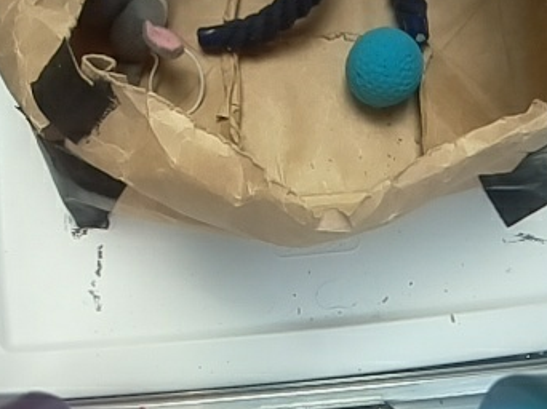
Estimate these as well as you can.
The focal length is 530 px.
The distance between the lens and the bench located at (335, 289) is 28.6 centimetres.
In reality, the blue ball is 3.9 centimetres wide.
Given the blue ball and the paper enclosure, the farther one from the lens is the blue ball.
The straight-line distance between the blue ball located at (386, 67) and the stuffed mouse located at (130, 2) is 13.5 centimetres.
